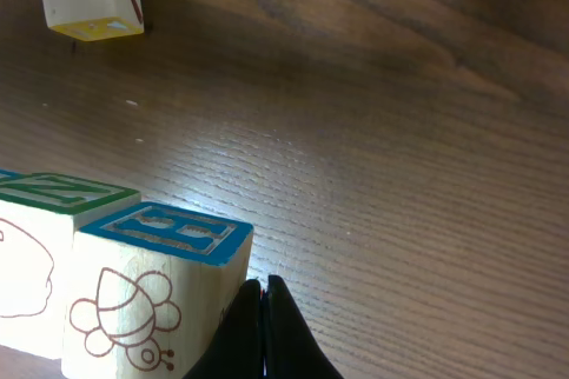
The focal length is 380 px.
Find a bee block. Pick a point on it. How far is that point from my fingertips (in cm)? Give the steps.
Where the fingertips would meet: at (253, 310), depth ≈ 9.5 cm
Bee block: at (161, 254), depth ≈ 7.7 cm
Forward = object depth − fingertip depth = 7.7 − 9.5 = -1.8 cm
Right of the fingertips ≈ -1.8 cm
Down from the fingertips ≈ -1.8 cm
Straight-line distance = √(forward² + right² + down²) = √((-1.8)² + (-1.8)² + (-1.8)²) = 3.1 cm
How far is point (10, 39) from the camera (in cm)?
17.9
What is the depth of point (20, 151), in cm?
18.6
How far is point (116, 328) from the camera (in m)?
0.08
